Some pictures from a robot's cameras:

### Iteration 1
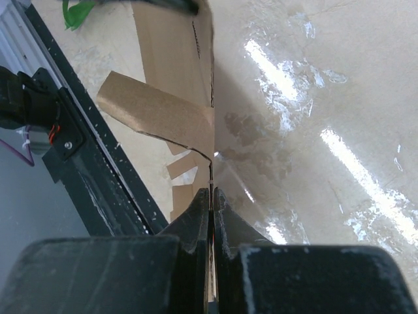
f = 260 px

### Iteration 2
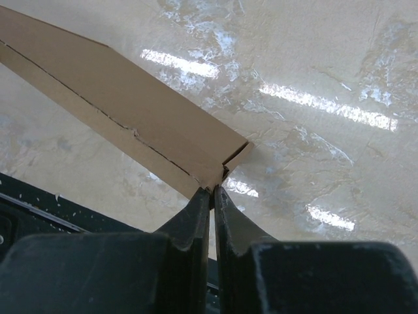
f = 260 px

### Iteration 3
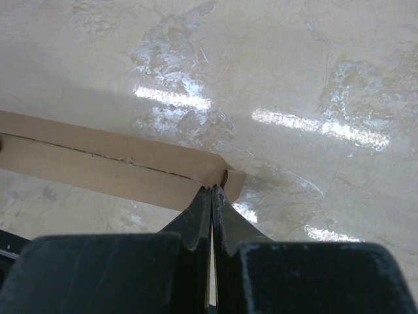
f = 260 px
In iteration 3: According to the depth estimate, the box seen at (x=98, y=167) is 165 mm from the camera.
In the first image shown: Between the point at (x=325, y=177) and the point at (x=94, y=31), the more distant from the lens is the point at (x=94, y=31).
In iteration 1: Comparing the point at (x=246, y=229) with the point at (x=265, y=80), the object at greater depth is the point at (x=265, y=80).
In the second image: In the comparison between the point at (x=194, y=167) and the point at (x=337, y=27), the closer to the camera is the point at (x=194, y=167).
